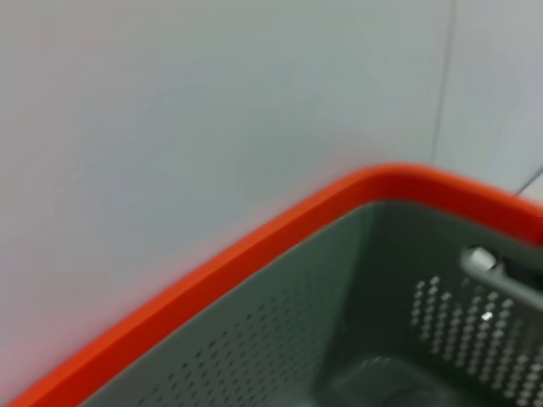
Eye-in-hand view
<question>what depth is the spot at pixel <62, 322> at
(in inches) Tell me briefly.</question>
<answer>Roughly 10.2 in from the viewpoint.</answer>
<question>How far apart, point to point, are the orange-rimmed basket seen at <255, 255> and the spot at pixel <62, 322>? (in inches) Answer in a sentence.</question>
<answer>They're about 4.5 in apart.</answer>
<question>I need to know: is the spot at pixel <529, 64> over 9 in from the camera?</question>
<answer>Yes.</answer>
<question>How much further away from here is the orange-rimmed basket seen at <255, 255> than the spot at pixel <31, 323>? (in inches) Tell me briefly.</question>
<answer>About 2.7 in.</answer>
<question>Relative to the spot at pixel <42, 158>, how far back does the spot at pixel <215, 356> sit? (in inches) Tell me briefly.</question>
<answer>4.5 in behind.</answer>
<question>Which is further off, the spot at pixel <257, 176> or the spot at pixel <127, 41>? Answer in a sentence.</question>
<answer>The more distant is the spot at pixel <257, 176>.</answer>
